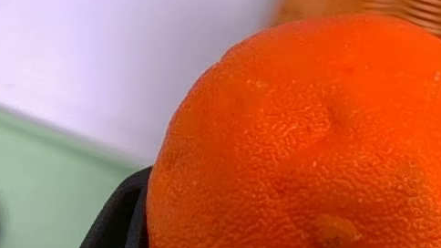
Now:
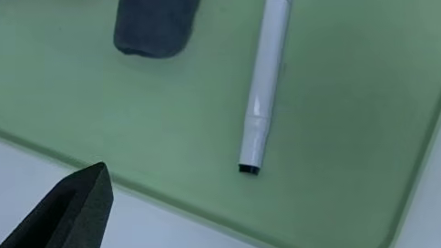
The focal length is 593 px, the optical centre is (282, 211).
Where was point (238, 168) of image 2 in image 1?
out of view
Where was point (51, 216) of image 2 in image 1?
on the gripper
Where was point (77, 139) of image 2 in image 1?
out of view
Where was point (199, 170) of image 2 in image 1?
out of view
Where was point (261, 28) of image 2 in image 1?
out of view
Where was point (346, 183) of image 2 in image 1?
out of view
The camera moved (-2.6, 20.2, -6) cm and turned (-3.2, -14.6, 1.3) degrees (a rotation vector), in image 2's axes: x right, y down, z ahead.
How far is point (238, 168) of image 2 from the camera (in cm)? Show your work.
In image 1: out of view, so can't triangulate
Depth by eye ~ 39.2 cm
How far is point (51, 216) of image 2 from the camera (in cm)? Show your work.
In image 1: it moves with the camera, so can't triangulate
Depth by eye ~ 10.2 cm
